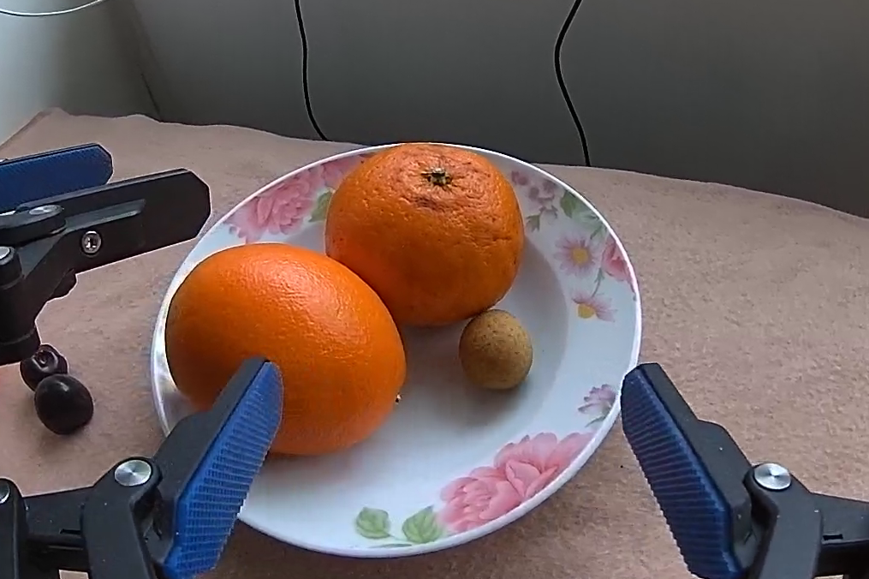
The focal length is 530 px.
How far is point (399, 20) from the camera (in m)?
0.39
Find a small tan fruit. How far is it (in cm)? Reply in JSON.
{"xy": [494, 346], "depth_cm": 17.1}
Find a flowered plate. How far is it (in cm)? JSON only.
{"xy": [461, 458], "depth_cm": 15.3}
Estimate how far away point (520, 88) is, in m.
0.40
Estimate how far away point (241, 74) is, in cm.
48.1
